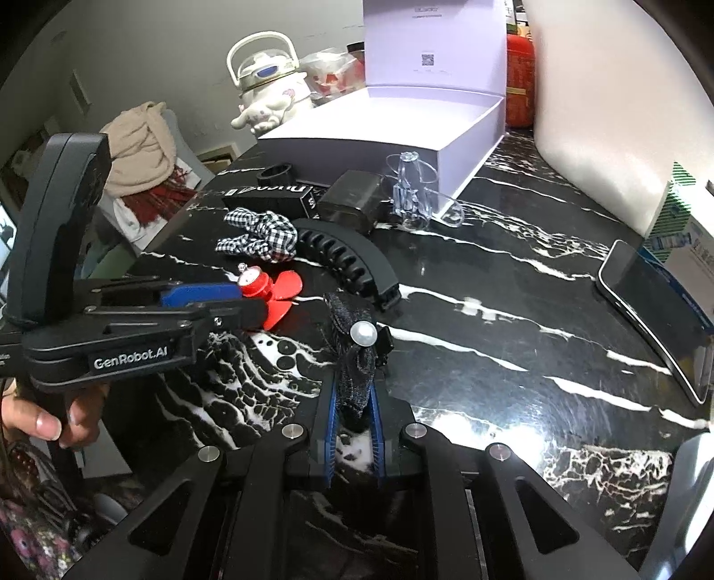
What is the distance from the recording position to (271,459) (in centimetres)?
6.2

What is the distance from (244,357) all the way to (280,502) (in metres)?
0.131

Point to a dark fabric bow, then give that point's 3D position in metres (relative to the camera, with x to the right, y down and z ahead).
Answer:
(357, 362), at (0.002, 0.022, 0.106)

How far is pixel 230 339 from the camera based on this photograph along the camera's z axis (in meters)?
0.178

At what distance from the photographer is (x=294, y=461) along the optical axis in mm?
66

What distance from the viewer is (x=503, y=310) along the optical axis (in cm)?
14.7

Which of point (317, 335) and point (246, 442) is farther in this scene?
point (317, 335)

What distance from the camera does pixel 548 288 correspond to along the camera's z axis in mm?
146

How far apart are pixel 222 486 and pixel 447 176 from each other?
0.226m

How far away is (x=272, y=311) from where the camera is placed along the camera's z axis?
0.179m

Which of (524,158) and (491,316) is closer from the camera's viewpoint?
(491,316)

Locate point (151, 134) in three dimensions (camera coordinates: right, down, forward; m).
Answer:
(-0.684, -0.582, 0.611)

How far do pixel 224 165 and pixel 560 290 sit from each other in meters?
1.131

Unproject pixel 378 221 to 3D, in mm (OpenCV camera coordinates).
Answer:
(21, -68, 215)

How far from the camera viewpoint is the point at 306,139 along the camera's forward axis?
0.226 m

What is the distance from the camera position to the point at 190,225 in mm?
301

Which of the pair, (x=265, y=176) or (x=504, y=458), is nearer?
(x=504, y=458)

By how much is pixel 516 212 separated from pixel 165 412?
0.315m

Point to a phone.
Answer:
[661,308]
